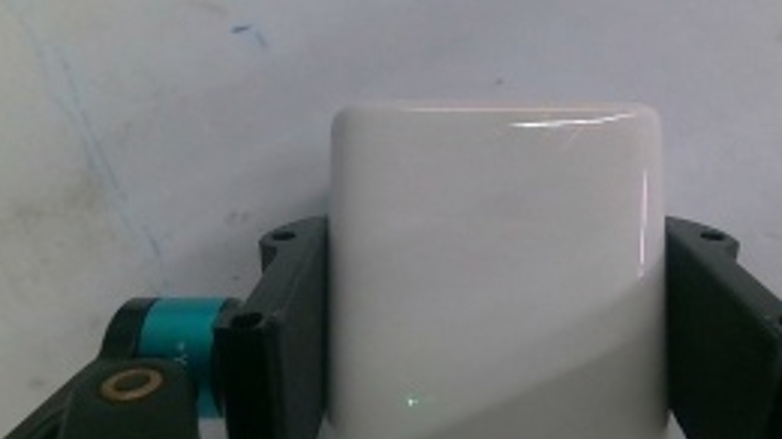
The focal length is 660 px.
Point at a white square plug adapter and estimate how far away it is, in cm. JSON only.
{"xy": [497, 199], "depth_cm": 8.4}
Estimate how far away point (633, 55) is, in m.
0.123
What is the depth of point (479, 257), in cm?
8.4
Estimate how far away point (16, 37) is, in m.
0.126
